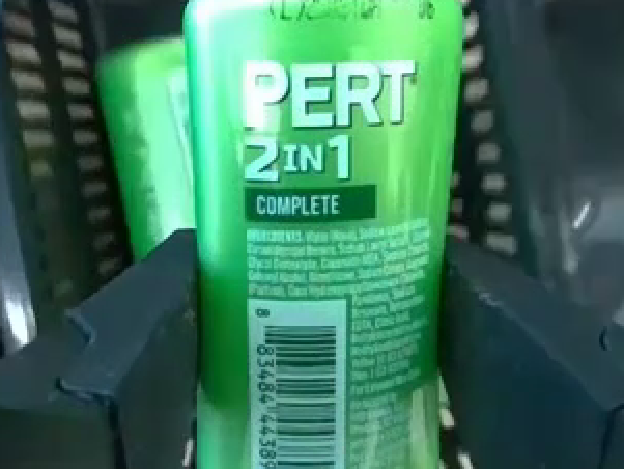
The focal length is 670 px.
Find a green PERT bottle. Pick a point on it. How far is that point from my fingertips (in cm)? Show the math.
Where the fingertips would meet: pixel (313, 275), depth ~ 11.0 cm
Green PERT bottle: pixel (322, 30), depth ~ 7.8 cm
Ahead = object depth - fingertip depth = 7.8 - 11.0 = -3.2 cm
Right of the fingertips ~ -0.2 cm
Down from the fingertips ~ -3.4 cm
Straight-line distance = sqrt(ahead**2 + right**2 + down**2) = sqrt((-3.2)**2 + (-0.2)**2 + (-3.4)**2) = 4.7 cm
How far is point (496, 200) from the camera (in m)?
0.144
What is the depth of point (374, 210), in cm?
8.2
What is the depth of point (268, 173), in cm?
8.1
